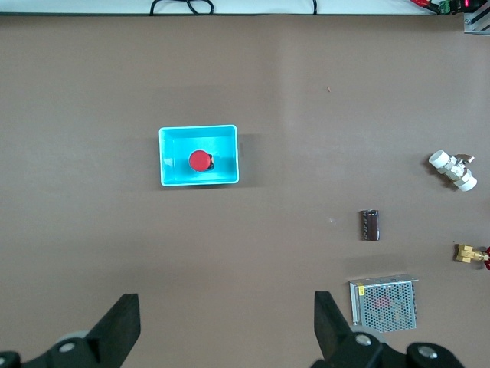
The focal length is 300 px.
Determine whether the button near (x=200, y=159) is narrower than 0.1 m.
yes

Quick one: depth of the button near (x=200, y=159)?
roughly 0.542 m

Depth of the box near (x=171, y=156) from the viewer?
roughly 0.612 m

